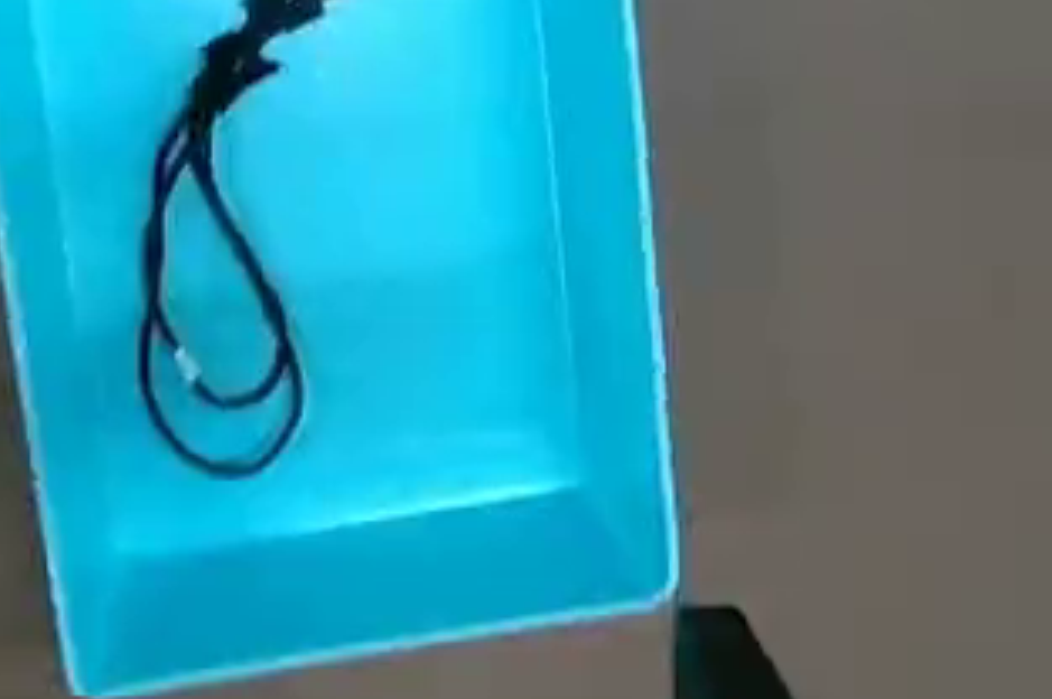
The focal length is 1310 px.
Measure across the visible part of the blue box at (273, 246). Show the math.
Real span ≈ 24.5 cm
Opposite edges: (3, 273), (645, 209)
Apparent span = √((645 − 3)² + (273 − 209)²) = 645 px
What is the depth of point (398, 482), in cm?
60.2
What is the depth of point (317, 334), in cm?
58.7
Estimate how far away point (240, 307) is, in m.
0.581
